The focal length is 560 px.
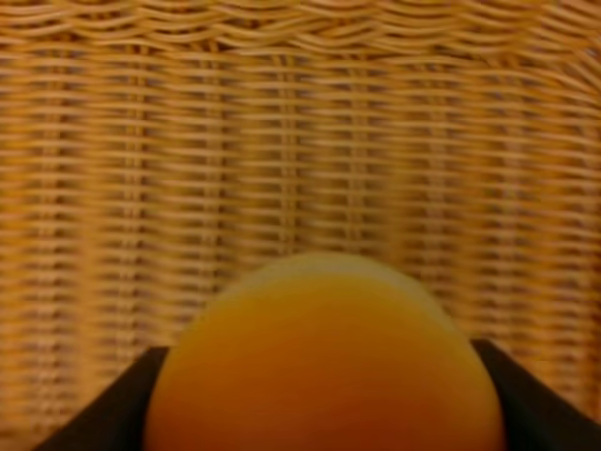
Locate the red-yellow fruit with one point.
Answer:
[324, 367]

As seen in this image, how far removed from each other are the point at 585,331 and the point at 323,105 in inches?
4.54

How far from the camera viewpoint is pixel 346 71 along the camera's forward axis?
0.615 ft

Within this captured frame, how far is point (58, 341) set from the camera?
0.189 meters

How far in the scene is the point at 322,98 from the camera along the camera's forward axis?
19.0 centimetres

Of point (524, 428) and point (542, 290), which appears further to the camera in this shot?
point (542, 290)

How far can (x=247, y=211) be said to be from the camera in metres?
0.190

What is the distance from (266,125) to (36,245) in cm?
8.6

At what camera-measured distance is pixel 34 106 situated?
0.189m

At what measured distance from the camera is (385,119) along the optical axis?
0.628ft

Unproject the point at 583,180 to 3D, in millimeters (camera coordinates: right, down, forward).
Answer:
(95, -16, 190)

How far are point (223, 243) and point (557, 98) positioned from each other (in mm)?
121

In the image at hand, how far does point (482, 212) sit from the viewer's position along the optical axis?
0.193 meters

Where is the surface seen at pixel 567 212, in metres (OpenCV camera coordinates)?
(0.090, -0.006, 0.191)

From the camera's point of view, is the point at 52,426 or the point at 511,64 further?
the point at 511,64

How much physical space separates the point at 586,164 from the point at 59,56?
0.177 meters

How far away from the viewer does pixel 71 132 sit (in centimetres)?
19.0
